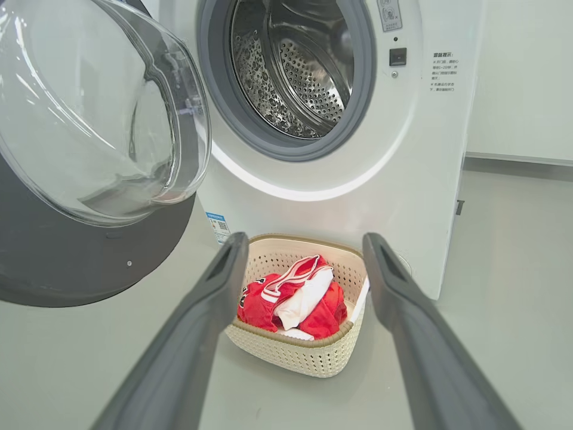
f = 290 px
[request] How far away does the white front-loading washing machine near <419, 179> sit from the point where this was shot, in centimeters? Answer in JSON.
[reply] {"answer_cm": 45.9}
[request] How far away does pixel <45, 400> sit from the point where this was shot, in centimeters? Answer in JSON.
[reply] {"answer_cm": 54.7}
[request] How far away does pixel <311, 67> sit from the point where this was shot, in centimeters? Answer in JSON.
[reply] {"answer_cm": 74.0}
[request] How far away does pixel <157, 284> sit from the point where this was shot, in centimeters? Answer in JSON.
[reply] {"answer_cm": 80.9}
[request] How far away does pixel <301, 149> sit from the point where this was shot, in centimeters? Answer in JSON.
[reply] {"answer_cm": 54.3}
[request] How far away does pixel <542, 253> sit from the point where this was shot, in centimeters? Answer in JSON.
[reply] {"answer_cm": 64.0}
